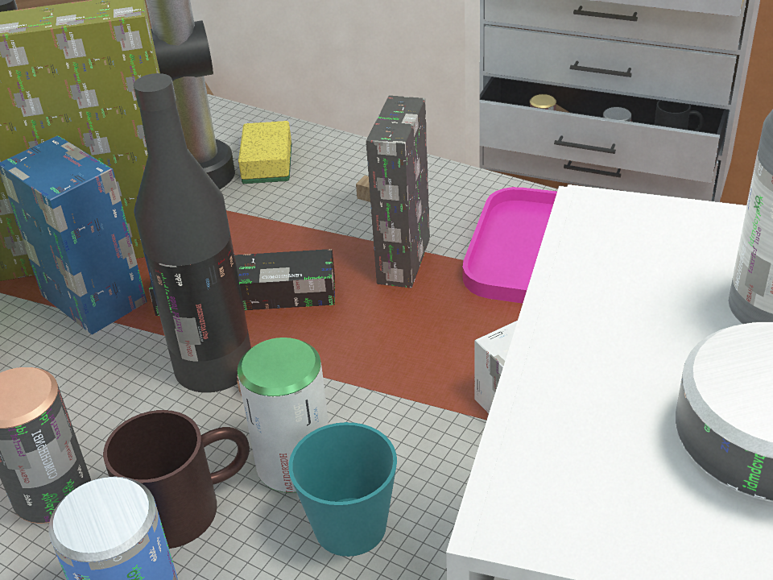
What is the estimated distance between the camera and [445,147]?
2.286 m

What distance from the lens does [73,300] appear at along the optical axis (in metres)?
1.033

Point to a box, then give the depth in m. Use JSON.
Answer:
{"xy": [74, 232], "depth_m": 0.976}

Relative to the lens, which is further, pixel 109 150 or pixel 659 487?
pixel 109 150

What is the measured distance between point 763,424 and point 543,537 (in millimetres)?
103

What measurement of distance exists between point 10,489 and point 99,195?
0.943ft

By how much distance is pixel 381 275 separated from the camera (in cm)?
107.5

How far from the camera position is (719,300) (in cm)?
54.9

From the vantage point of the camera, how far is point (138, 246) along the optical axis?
1131 mm

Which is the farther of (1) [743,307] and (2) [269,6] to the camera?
(2) [269,6]

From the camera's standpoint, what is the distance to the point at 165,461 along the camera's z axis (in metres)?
0.878

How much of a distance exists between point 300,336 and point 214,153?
311mm

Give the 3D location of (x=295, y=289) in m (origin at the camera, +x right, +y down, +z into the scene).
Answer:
(-0.092, 0.000, 1.047)

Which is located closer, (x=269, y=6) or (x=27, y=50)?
(x=27, y=50)

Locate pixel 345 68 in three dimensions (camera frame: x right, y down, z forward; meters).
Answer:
(-0.090, -0.490, 2.307)

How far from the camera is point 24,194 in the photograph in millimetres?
983

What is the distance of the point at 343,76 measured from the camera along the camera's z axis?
2.326m

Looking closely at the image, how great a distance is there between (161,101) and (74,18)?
236 mm
